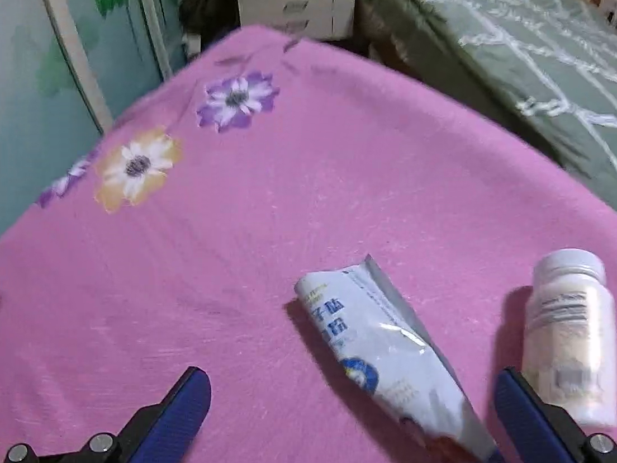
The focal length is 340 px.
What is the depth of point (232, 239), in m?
0.17
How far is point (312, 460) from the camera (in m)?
0.12
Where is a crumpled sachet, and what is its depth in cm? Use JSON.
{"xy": [388, 355], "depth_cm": 11.9}
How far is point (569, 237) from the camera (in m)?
0.17
